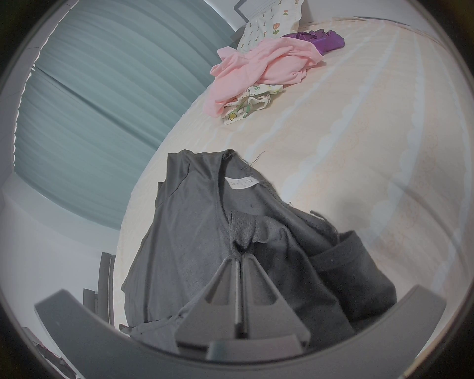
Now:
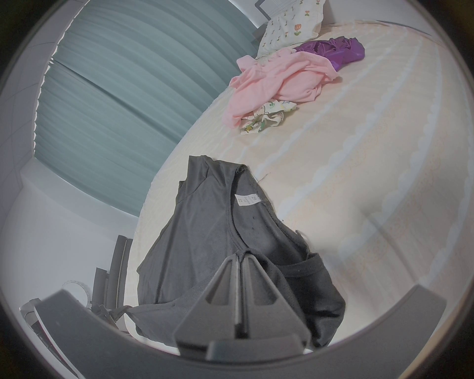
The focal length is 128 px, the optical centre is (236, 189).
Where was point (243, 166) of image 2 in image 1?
[230, 150]
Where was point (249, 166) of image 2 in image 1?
[237, 151]
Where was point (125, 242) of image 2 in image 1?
[110, 260]
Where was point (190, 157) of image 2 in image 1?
[169, 154]
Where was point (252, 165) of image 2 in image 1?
[241, 149]
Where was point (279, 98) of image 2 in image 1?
[264, 82]
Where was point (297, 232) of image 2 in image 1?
[312, 213]
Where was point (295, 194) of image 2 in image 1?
[300, 169]
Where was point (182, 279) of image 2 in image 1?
[169, 295]
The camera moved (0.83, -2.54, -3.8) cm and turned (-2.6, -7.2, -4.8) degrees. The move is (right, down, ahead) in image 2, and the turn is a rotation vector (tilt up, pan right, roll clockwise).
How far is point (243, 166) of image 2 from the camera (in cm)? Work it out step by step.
In image 1: (230, 150)
Lens distortion: small
With the camera's turn undone = (230, 150) rotated by (2.6, 7.2, 4.8) degrees = (250, 144)
Shift in y = 144 - 166 = -22 px
Pixels from centre = 144 - 189 = -45 px
Depth = (focal length * move down - pixels from centre * move ahead) / shift = (128 * (-2.54) - (-45) * (-3.8)) / (-22) = (-325.12 - 171) / (-22) = -496.12 / (-22) = 22.6 cm
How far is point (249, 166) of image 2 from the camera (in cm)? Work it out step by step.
In image 1: (237, 151)
Lens distortion: small
With the camera's turn undone = (237, 151) rotated by (2.6, 7.2, 4.8) degrees = (257, 145)
Shift in y = 145 - 166 = -21 px
Pixels from centre = 145 - 189 = -44 px
Depth = (focal length * move down - pixels from centre * move ahead) / shift = (128 * (-2.54) - (-44) * (-3.8)) / (-21) = (-325.12 - 167.2) / (-21) = -492.32 / (-21) = 23.4 cm
